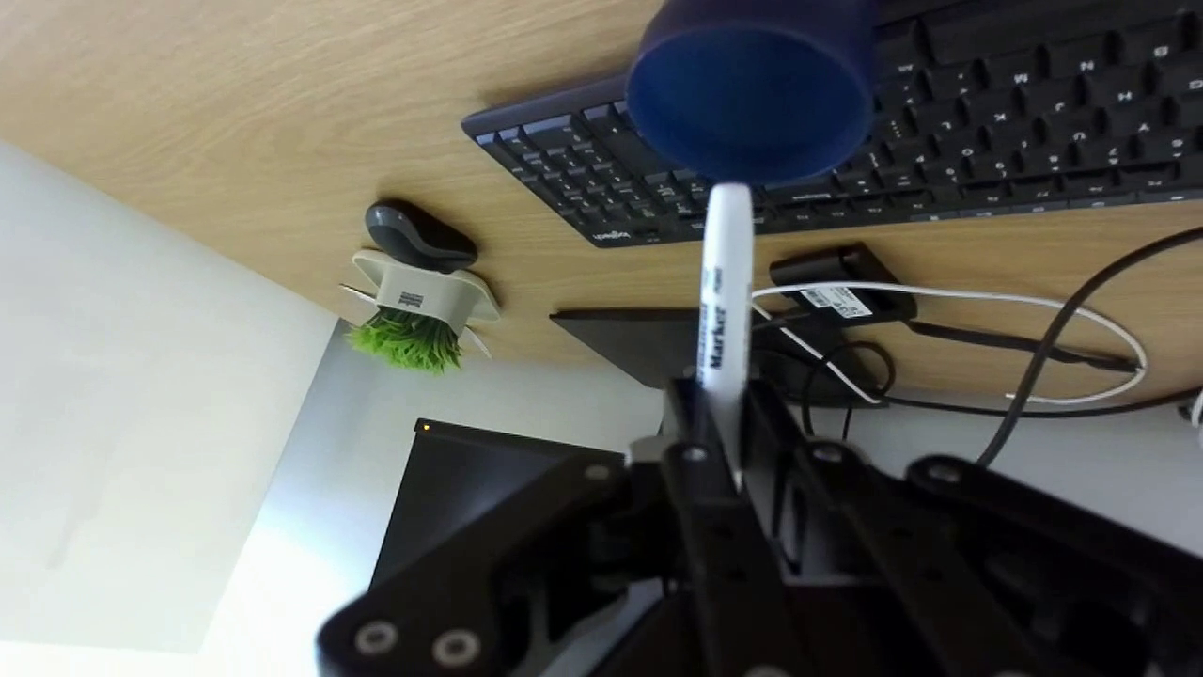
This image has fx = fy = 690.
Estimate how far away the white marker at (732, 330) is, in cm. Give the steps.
Actual size ≈ 1.2 cm
Endpoints: (700, 329), (750, 332)
Size in the image = √((750 − 700)² + (332 − 329)²) = 50 px
Distance = focal length × actual size ÷ size in the image = 690 × 1.2 ÷ 50 = 16.6 cm
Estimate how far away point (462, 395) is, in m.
1.069
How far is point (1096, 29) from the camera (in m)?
0.229
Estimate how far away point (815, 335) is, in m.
0.554
